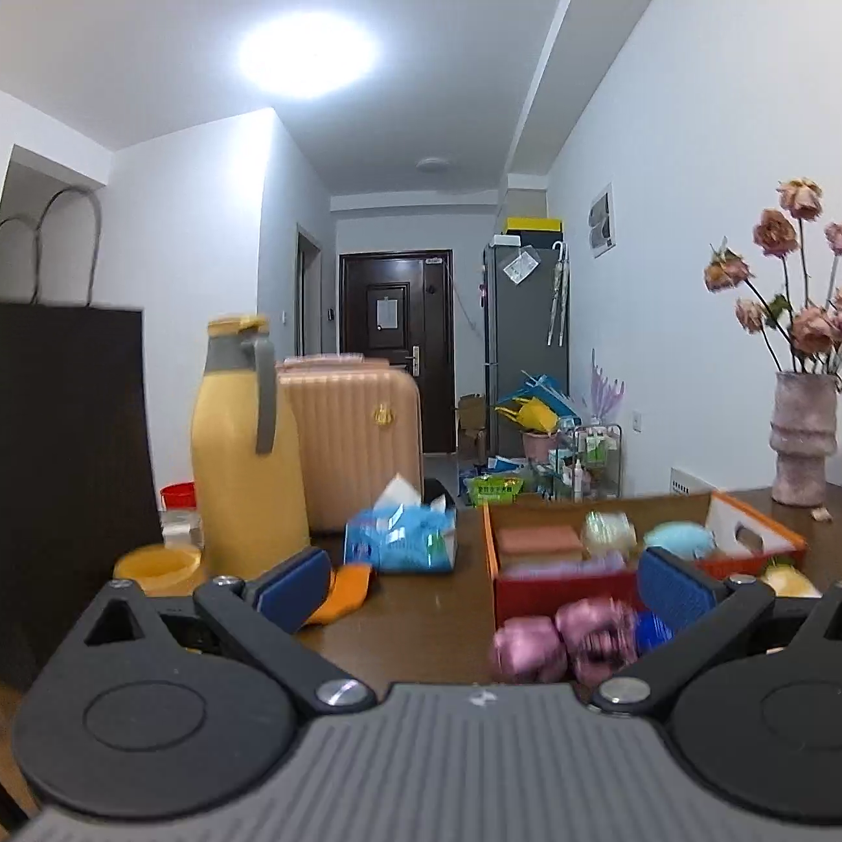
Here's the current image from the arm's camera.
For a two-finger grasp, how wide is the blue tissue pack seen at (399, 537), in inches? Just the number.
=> 3.3
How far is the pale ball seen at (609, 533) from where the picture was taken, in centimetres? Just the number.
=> 56.3
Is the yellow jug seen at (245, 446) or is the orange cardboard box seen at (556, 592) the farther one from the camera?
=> yellow jug
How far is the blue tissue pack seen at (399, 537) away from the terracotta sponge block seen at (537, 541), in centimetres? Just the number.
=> 16.7
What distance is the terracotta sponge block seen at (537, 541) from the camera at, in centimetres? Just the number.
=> 58.1
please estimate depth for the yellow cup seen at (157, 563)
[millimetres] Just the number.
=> 395
